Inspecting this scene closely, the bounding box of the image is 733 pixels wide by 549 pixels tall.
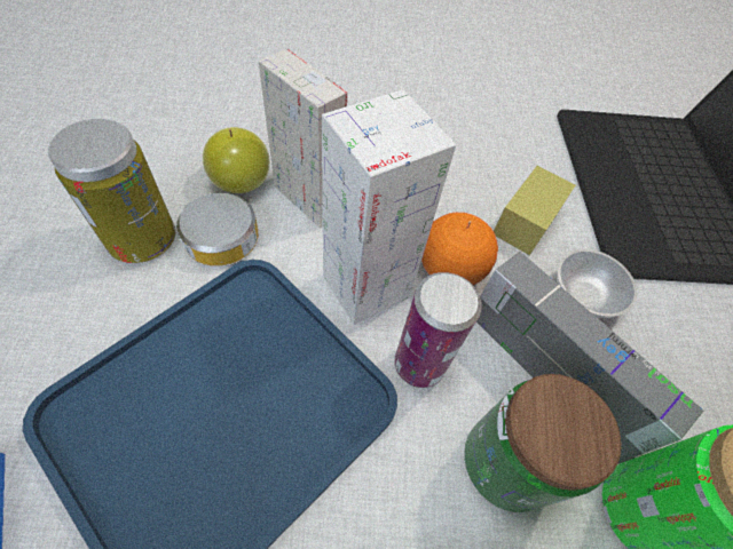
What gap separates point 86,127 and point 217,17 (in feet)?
1.577

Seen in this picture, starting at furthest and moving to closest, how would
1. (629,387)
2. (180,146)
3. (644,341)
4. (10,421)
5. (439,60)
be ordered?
(439,60) → (180,146) → (644,341) → (10,421) → (629,387)

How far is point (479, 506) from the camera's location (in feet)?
1.309

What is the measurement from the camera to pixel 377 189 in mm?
318

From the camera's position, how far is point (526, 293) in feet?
1.358

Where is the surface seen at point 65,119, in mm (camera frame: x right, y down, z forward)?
(-409, -211, 623)

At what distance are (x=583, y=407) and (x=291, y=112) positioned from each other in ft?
1.189

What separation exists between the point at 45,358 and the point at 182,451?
0.558 ft

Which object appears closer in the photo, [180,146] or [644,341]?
[644,341]

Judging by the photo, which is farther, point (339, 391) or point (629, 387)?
point (339, 391)

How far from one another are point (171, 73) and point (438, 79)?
0.414 m

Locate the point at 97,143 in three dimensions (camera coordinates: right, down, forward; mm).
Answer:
(-239, -117, 408)

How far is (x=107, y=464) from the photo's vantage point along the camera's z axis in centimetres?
39.2

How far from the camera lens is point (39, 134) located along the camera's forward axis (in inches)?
23.78

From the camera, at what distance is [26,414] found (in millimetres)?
399

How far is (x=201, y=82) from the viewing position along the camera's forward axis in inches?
27.06

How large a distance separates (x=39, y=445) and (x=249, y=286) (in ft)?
0.746

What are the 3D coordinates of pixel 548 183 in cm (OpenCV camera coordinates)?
(21.9, -11.0, 55.3)

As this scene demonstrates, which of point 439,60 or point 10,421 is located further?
point 439,60

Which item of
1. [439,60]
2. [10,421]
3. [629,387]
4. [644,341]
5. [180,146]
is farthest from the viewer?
[439,60]

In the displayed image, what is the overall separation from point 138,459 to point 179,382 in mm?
72

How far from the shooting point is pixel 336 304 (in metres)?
0.497

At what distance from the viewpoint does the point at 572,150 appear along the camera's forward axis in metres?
0.651
